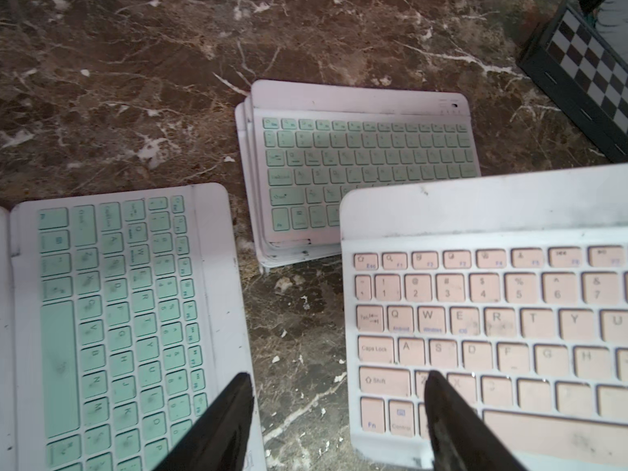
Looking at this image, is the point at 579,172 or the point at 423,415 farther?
the point at 423,415

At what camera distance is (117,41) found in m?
0.266

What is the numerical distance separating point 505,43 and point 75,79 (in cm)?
53.4

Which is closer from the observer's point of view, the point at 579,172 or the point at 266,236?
the point at 579,172

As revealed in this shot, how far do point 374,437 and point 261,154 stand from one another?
0.210 m

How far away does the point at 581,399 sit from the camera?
11.8 cm

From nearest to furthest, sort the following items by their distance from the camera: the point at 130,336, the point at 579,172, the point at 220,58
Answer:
1. the point at 579,172
2. the point at 130,336
3. the point at 220,58

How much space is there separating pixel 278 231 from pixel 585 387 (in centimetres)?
20.7

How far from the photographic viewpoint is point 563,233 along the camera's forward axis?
0.121 m

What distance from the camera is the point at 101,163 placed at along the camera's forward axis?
244 millimetres

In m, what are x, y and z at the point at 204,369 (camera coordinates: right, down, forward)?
(-0.085, 0.098, 0.226)

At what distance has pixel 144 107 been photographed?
26.0 centimetres

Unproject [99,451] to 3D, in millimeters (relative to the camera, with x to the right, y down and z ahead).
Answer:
(-145, 138, 203)

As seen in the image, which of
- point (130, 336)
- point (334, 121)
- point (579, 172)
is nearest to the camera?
point (579, 172)

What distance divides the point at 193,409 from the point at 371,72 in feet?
1.187

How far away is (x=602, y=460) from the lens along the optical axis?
0.117 metres

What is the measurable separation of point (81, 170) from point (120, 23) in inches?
5.47

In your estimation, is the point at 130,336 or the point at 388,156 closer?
the point at 130,336

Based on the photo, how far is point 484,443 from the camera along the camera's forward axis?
6.2 centimetres

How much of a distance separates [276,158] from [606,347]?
0.238 meters

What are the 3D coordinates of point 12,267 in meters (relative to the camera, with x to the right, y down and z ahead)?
(-0.211, 0.021, 0.213)

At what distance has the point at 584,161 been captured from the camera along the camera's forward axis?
14.79 inches

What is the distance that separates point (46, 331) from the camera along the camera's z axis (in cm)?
21.0
